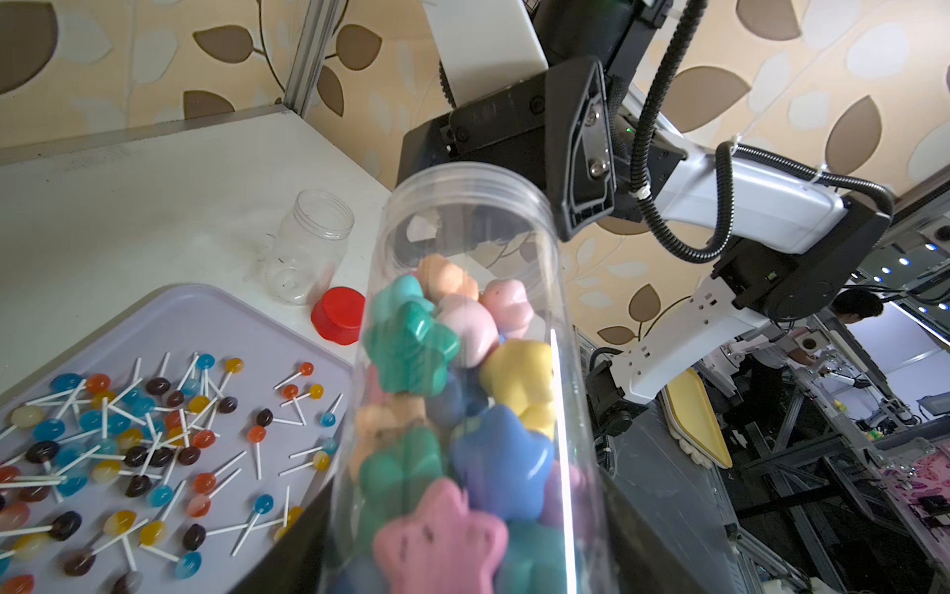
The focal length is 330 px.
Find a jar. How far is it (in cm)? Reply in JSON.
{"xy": [308, 250], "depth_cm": 36.6}
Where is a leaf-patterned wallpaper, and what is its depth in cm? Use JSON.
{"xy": [104, 67], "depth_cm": 38.6}
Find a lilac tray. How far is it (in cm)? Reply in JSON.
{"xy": [193, 318], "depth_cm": 34.1}
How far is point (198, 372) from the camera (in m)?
0.31
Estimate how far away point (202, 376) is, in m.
0.31
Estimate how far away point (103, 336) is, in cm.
28.3
